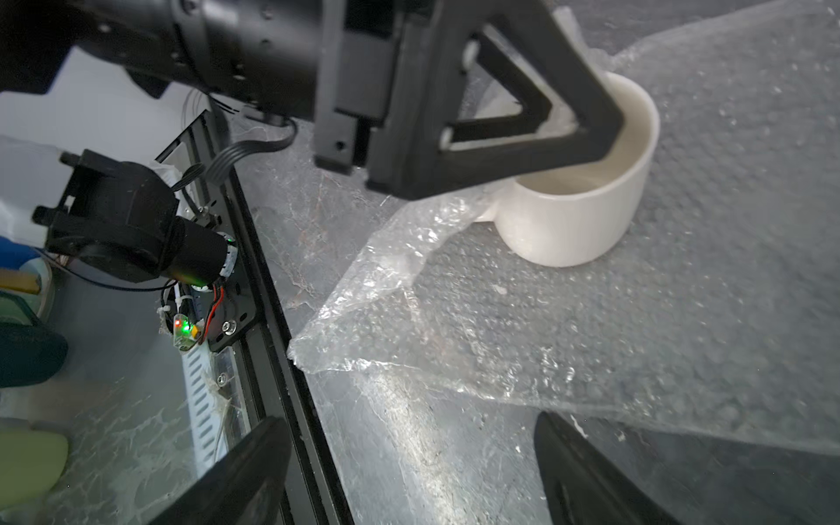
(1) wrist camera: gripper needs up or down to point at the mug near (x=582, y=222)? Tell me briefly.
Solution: Shift up, then it points at the mug near (x=582, y=222).
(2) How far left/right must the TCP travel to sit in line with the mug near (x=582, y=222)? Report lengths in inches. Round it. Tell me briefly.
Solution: Estimate: 4 in right.
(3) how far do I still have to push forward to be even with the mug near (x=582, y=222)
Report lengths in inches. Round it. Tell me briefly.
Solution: 4 in.
